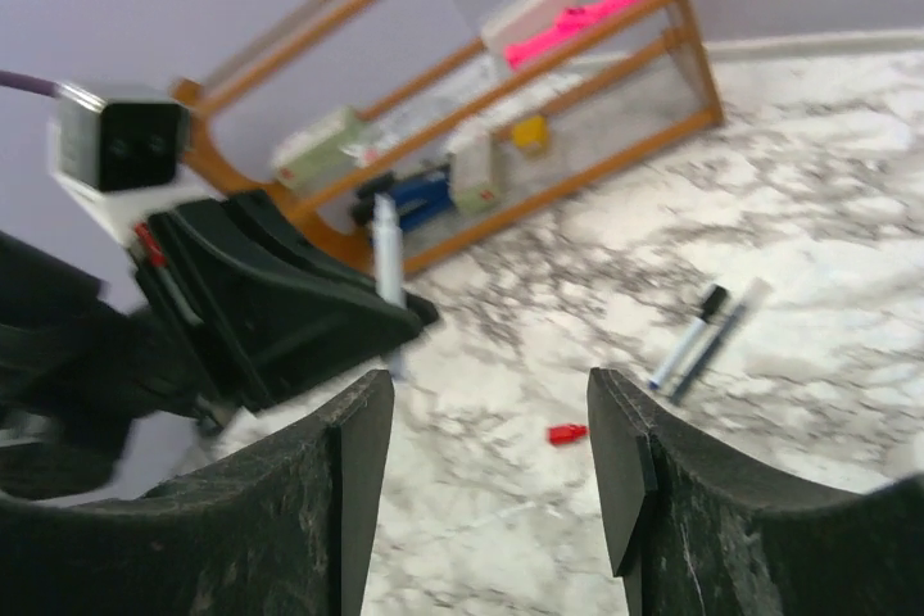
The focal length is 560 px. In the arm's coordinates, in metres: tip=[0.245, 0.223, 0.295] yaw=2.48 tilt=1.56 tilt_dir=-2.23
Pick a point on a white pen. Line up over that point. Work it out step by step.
White pen: at (390, 276)
Going straight down, the gripper lands at: (724, 593)
Offset right in the image ≈ -0.060 m
Offset up in the image ≈ 0.079 m
Image right, in the arm's axes = (cos(yaw), sin(yaw)) = (cos(2.48), sin(2.48)) = (-0.789, 0.614)
Image up, in the arm's axes = (-sin(yaw), cos(yaw)) = (-0.614, -0.789)
Move = offset right × image right + offset up × image up = -0.060 × (-0.789, 0.614) + 0.079 × (-0.614, -0.789) = (-0.001, -0.099) m
Target = tip + move = (0.245, 0.223) + (-0.001, -0.099) = (0.244, 0.124) m
Distance to move = √((-0.001)² + (-0.099)²) = 0.099 m
Already lined up (within 0.02 m)? 0.099 ≥ 0.02, so no
